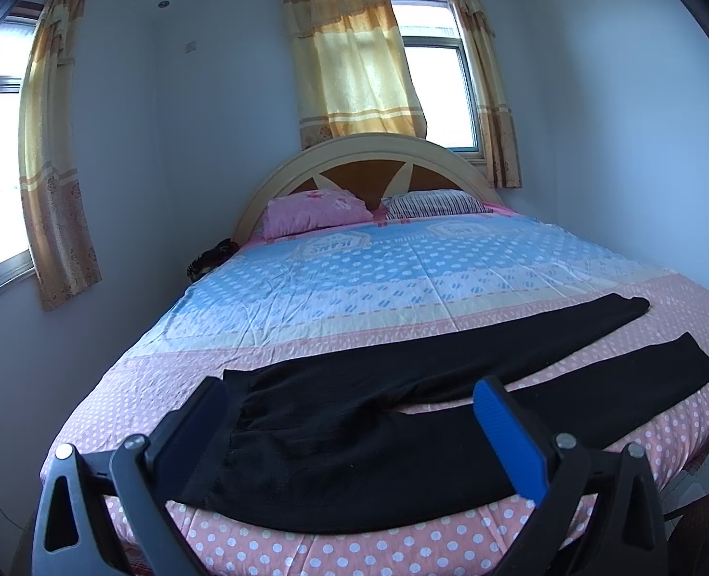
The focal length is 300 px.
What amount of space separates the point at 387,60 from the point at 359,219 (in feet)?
3.96

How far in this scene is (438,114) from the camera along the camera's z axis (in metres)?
1.80

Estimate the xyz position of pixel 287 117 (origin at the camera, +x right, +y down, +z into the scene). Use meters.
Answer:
(-0.438, -1.142, 1.706)

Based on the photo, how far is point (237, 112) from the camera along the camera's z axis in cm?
165.7

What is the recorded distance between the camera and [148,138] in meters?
1.50

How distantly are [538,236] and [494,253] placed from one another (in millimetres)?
331

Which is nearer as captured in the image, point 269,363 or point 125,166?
point 269,363

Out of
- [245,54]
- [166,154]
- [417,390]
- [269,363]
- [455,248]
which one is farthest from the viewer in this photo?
[166,154]

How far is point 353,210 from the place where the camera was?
5.019 ft

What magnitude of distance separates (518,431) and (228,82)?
7.529 feet

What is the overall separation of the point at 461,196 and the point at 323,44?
1382 millimetres

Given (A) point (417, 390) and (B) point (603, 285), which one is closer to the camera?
(A) point (417, 390)

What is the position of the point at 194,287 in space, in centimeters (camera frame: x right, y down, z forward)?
(-60.7, -0.4, 100.9)

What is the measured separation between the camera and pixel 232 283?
0.96 meters

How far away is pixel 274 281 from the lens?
3.004 ft

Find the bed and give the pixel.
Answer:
(358, 554)

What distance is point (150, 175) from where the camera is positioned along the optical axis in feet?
5.16

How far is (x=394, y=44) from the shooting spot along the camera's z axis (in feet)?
4.93
